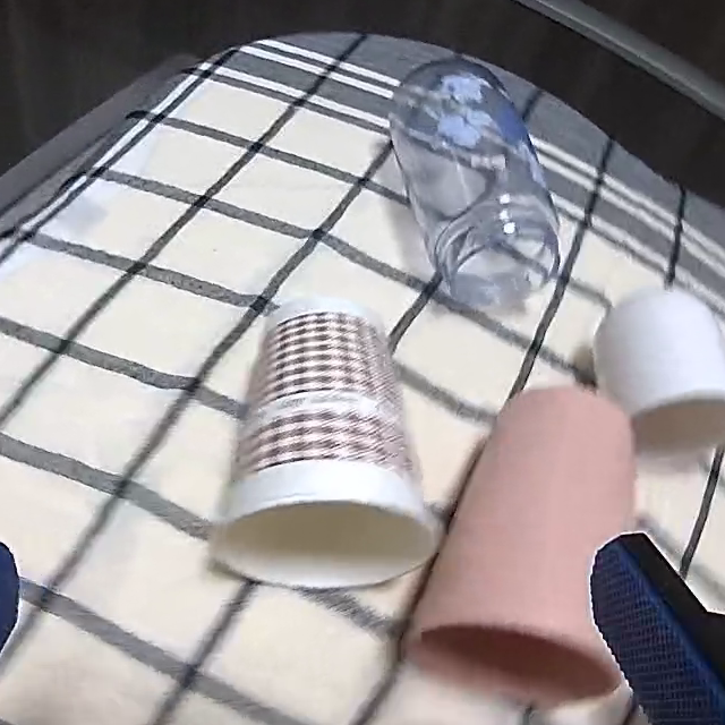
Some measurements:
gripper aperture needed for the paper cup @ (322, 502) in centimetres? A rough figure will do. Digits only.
6

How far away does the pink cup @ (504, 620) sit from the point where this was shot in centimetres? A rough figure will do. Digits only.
18

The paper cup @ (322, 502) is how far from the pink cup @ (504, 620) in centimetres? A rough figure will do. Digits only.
6

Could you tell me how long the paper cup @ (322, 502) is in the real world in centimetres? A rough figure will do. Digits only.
10

